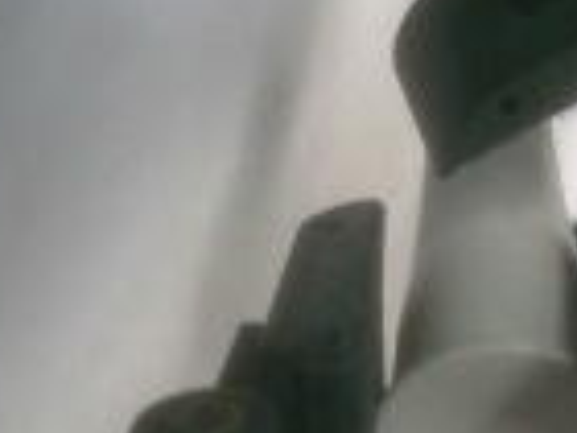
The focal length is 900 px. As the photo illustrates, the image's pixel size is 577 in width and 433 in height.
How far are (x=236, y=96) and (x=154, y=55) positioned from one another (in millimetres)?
21

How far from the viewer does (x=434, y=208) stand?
9.7 centimetres

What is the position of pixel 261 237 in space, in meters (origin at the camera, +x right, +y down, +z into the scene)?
(-0.004, 0.004, 0.176)

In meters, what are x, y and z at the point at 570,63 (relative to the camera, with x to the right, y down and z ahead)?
(0.027, -0.014, 0.081)

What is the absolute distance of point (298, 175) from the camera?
18.7 centimetres

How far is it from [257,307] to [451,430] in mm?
99

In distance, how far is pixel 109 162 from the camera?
0.148m

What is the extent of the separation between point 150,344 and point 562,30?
0.297 ft

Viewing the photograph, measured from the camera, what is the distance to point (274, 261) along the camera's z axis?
0.178 metres

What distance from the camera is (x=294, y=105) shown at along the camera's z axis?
0.616 feet

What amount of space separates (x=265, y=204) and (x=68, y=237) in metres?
0.047

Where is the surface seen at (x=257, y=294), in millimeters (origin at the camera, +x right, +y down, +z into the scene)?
(-5, 15, 174)

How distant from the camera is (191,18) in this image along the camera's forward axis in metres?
0.166

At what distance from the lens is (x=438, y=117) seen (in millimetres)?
84

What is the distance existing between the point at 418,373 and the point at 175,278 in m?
0.087

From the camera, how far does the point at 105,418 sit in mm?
143

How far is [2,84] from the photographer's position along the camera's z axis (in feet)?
0.442
